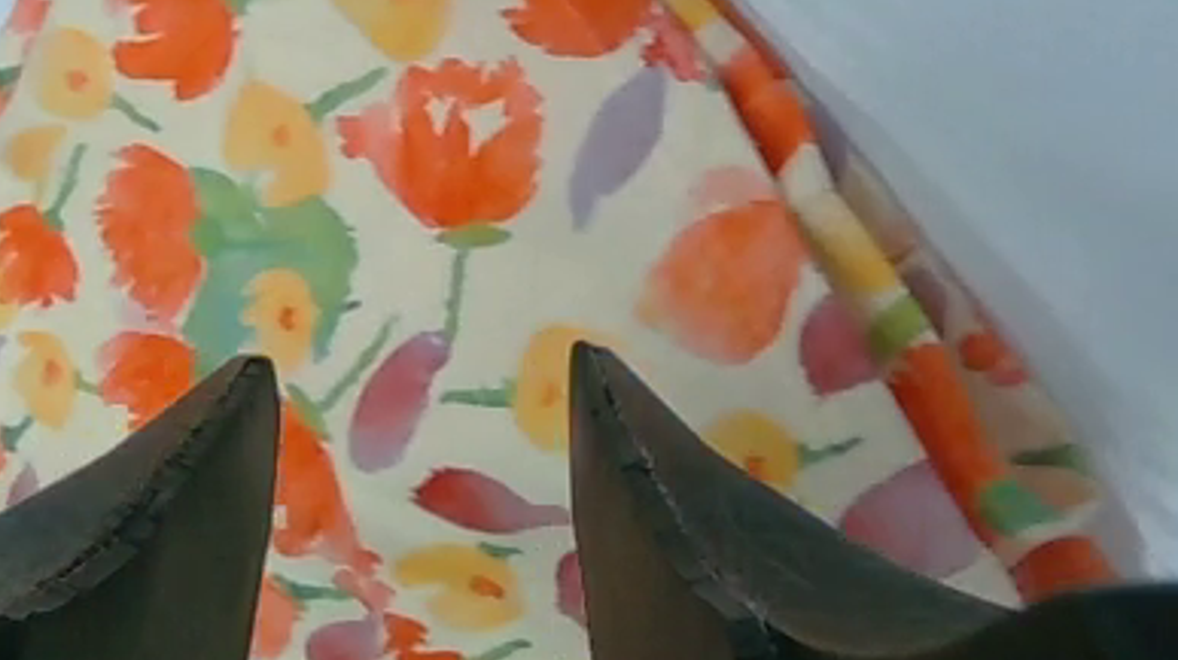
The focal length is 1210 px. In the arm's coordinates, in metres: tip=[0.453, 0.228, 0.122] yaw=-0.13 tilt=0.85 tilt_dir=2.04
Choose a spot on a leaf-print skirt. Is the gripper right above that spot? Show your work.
Leaf-print skirt: pixel (357, 92)
Where the gripper would land: (679, 248)
Gap right in the picture ≈ -0.066 m
Gap up in the picture ≈ 0.026 m
Picture right, in the arm's axes = (cos(yaw), sin(yaw)) = (cos(-0.13), sin(-0.13)) = (0.992, -0.130)
Picture up, in the arm's axes = (-sin(yaw), cos(yaw)) = (0.130, 0.992)
Move = gap right × picture right + gap up × picture up = -0.066 × (0.992, -0.130) + 0.026 × (0.130, 0.992) = (-0.062, 0.034) m
Goal = tip + move = (0.453, 0.228) + (-0.062, 0.034) = (0.391, 0.262) m
Length of the move = √((-0.062)² + 0.034²) = 0.071 m
Lined up (within 0.02 m)? 0.071 ≥ 0.02, so no
